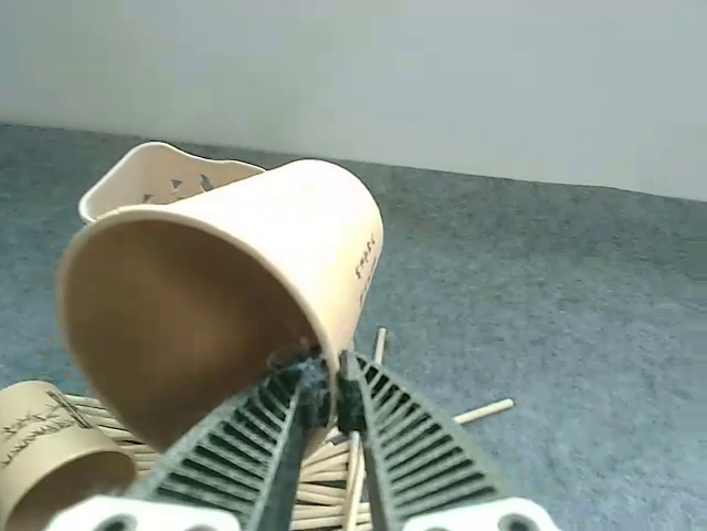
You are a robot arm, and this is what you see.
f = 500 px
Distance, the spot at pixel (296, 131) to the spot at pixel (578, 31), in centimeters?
Around 28.6 cm, point to point.

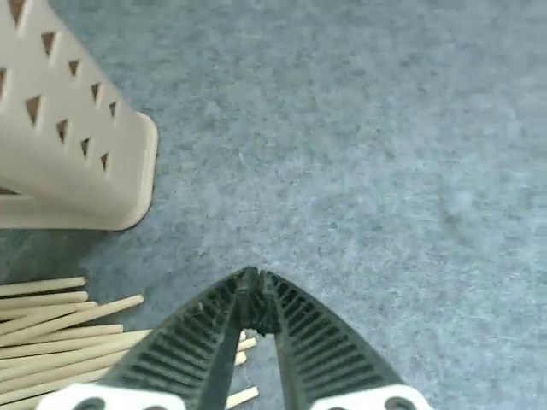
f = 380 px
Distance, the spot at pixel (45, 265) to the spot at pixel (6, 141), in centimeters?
Around 11.4 cm, point to point.

